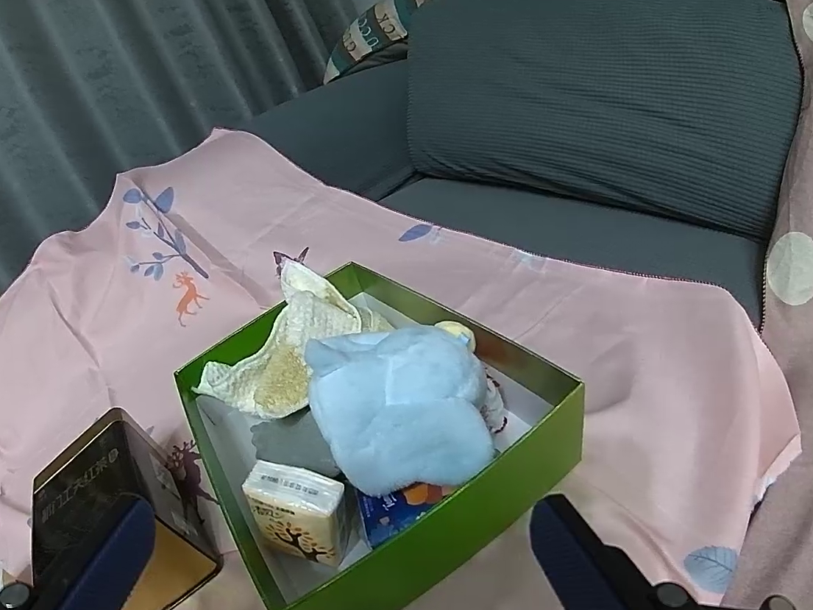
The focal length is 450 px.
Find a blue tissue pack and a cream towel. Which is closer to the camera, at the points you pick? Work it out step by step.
Blue tissue pack: pixel (392, 511), depth: about 23.7 cm
Cream towel: pixel (287, 360), depth: about 34.5 cm
Compare the depths: 23.7 < 34.5
Answer: blue tissue pack
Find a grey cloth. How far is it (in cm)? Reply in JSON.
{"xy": [293, 441], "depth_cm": 34.8}
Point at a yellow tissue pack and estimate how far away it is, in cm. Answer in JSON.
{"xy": [297, 515], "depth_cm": 22.4}
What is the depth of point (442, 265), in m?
0.495
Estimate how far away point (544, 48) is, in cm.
45.9
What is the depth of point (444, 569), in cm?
22.9
